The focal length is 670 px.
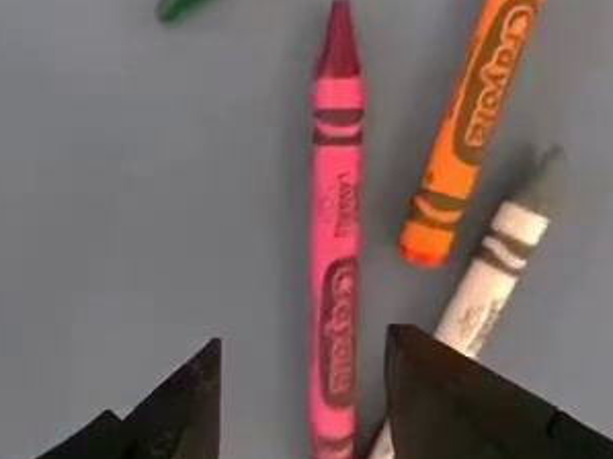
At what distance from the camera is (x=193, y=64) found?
4.61 inches

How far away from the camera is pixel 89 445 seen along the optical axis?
0.205 feet

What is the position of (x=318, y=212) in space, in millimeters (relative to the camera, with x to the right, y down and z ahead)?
(2, -3, 120)

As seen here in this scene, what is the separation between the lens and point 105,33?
114 millimetres

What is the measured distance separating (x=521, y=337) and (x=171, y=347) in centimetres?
6.9

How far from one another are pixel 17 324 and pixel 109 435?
6.8 cm

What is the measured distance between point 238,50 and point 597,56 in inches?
2.52

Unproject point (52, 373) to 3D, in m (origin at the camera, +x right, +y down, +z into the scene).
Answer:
(-0.050, 0.029, 0.126)

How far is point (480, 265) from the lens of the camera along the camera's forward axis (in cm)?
12.4

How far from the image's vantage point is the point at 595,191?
0.131 meters

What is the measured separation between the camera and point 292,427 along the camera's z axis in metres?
0.134

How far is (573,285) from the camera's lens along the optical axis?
134 mm

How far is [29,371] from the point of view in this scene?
125mm

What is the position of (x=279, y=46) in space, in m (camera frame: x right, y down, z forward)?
(-0.005, -0.032, 0.118)

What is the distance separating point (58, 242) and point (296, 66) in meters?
0.055

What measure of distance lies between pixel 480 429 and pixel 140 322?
73mm

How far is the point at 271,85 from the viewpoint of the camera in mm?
119
